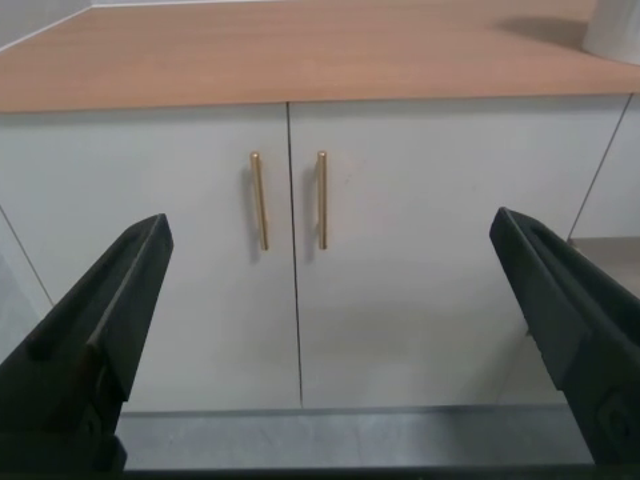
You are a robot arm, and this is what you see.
<question>Give the 3D distance separating the cabinet doors near (290, 254) and the point at (215, 210). Answer in a sentence.</question>
<answer>The 3D distance between the cabinet doors near (290, 254) and the point at (215, 210) comes to 0.132 m.</answer>
<question>What's the range from the camera to the cabinet doors near (290, 254)? Answer in a sentence.</question>
<answer>The cabinet doors near (290, 254) are at a depth of 0.654 m.</answer>
<question>What's the camera's distance to the point at (62, 162)? Answer in a sentence.</question>
<answer>Looking through the camera, the point at (62, 162) is about 0.538 m away.</answer>
<question>camera to the point at (246, 294) distance pls
Answer in a sentence.</question>
<answer>Measured from the camera, the point at (246, 294) is 0.700 m away.</answer>
<question>ok so the point at (610, 331) and the point at (215, 210), which one is further away from the camera in this shot
Answer in a sentence.</question>
<answer>When the point at (610, 331) and the point at (215, 210) are compared by camera distance, the farther is the point at (215, 210).</answer>
<question>What's the z-distance of the point at (23, 296) from the camera? Answer in a sentence.</question>
<answer>In this image, the depth of the point at (23, 296) is roughly 0.671 m.</answer>
